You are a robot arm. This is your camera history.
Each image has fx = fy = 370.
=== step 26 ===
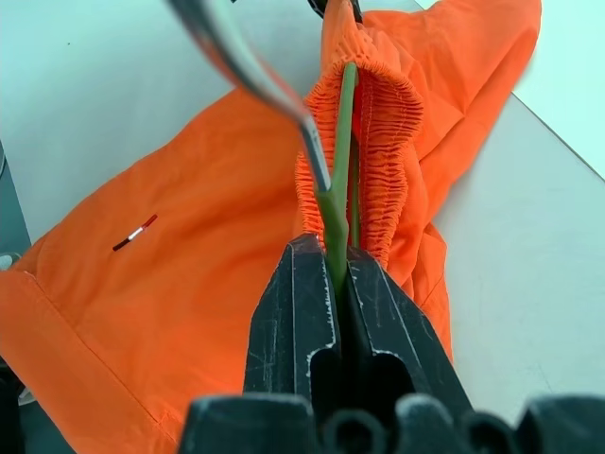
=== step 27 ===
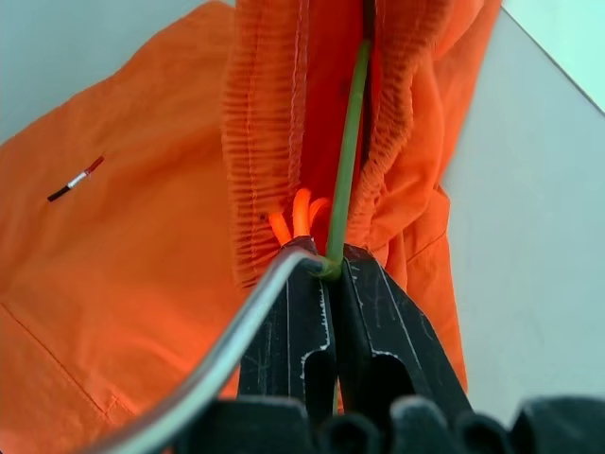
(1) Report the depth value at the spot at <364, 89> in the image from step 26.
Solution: 11.9 centimeters
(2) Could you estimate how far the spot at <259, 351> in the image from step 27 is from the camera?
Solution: 6.0 centimeters
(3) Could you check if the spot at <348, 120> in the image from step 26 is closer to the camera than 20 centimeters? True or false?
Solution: true
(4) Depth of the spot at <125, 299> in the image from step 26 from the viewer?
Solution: 24.2 centimeters
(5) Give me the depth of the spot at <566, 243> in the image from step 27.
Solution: 23.3 centimeters
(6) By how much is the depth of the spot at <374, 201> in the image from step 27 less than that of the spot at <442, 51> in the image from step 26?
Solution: 10.3 centimeters
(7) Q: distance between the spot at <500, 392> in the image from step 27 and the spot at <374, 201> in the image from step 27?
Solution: 16.8 centimeters
